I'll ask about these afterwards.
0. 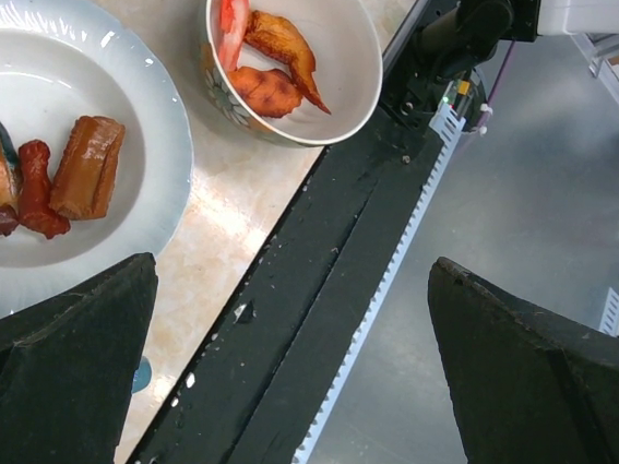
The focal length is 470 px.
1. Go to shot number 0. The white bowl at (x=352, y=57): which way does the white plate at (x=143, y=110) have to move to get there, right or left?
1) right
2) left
1
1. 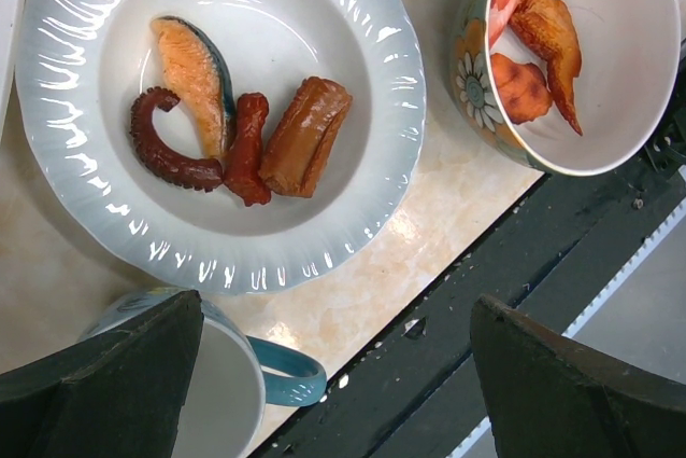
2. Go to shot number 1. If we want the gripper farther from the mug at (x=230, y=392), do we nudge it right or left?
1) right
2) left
1
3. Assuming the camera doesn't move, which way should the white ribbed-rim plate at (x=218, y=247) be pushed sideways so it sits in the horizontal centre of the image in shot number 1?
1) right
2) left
1
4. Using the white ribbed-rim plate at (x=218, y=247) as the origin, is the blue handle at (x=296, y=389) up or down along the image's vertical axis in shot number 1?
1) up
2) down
2
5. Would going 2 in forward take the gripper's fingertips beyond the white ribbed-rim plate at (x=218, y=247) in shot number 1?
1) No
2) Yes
1
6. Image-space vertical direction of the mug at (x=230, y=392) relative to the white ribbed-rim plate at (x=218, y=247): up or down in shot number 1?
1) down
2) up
1
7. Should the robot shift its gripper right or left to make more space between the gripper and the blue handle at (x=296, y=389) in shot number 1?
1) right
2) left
1
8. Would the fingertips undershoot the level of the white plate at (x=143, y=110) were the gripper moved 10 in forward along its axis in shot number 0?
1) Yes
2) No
2
